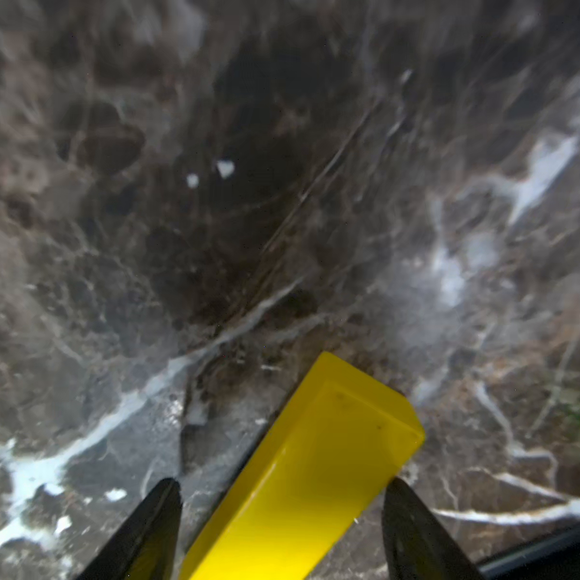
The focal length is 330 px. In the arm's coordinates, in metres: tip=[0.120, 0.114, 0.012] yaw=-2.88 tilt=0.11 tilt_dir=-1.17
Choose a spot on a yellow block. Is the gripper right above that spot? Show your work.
Yellow block: pixel (345, 433)
Spot straight below the gripper: (283, 481)
Error right in the picture ~ 0.016 m
Error up in the picture ~ 0.024 m
Picture right, in the arm's axes = (cos(yaw), sin(yaw)) = (cos(-2.88), sin(-2.88)) = (-0.966, -0.259)
Picture up, in the arm's axes = (-sin(yaw), cos(yaw)) = (0.259, -0.966)
Move = error right * picture right + error up * picture up = 0.016 * (-0.966, -0.259) + 0.024 * (0.259, -0.966) = (-0.009, -0.027) m
New position = tip + move = (0.120, 0.114) + (-0.009, -0.027) = (0.111, 0.087) m
Distance to move = sqrt((-0.009)**2 + (-0.027)**2) = 0.028 m
Lined up (within 0.02 m)? 0.028 >= 0.02, so no
